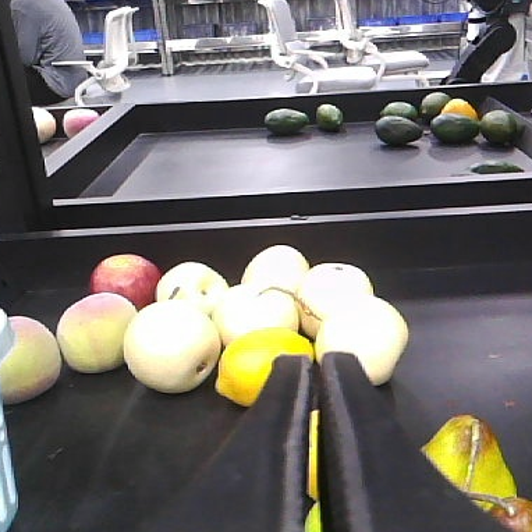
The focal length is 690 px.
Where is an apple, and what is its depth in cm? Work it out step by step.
Location: (171, 341)
Opposite edges: (138, 379), (204, 313)
Size in pixels = √((204 − 138)² + (379 − 313)²) = 93 px
Real size ≈ 8.1 cm
Distance = focal length × real size / size in pixels = 690 × 8.1 / 93 = 60.1 cm
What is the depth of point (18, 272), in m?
0.858
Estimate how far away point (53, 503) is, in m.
0.511
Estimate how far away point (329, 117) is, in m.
1.516
